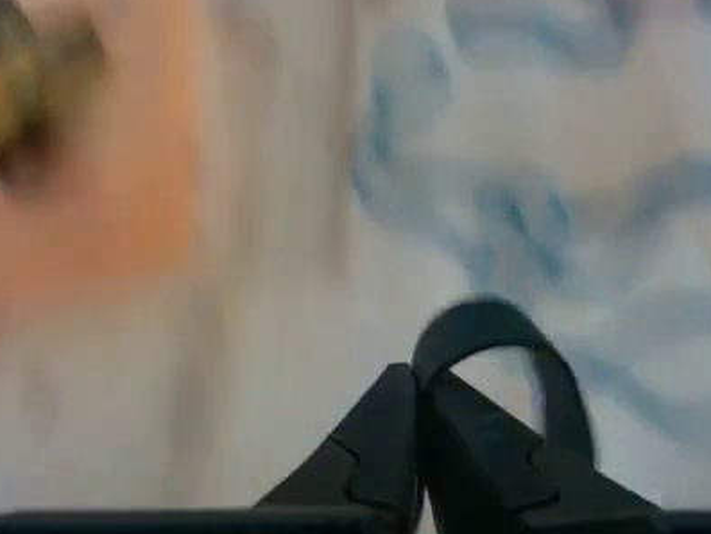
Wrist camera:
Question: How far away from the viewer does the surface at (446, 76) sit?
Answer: Its depth is about 27.2 cm.

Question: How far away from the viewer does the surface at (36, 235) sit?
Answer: Its depth is about 28.0 cm.

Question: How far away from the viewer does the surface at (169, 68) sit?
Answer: Its depth is about 31.9 cm.

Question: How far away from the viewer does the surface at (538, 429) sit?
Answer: Its depth is about 18.8 cm.

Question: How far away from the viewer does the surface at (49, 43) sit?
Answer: Its depth is about 32.3 cm.

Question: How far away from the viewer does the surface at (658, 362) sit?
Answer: Its depth is about 18.9 cm.

